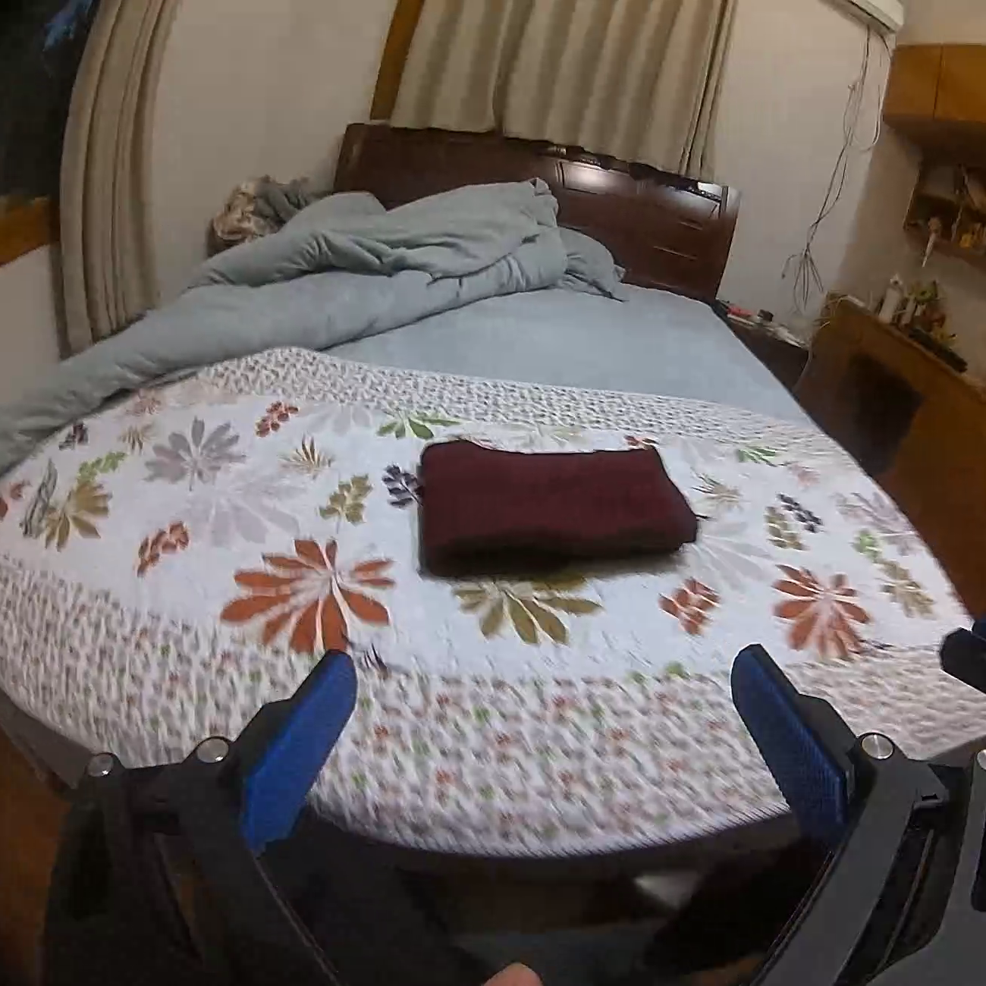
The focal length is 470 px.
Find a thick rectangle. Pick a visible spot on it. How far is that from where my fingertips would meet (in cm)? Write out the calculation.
Where the fingertips would meet: at (543, 637), depth ≈ 13.1 cm
Thick rectangle: at (553, 510), depth ≈ 53.7 cm
Forward = object depth - fingertip depth = 53.7 - 13.1 = 40.6 cm
Right of the fingertips ≈ 1.1 cm
Down from the fingertips ≈ -4.0 cm
Distance = √(forward² + right² + down²) = √(40.6² + 1.1² + (-4.0)²) = 40.8 cm
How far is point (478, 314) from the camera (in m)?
1.170
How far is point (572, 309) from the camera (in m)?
1.339
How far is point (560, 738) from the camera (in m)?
0.366
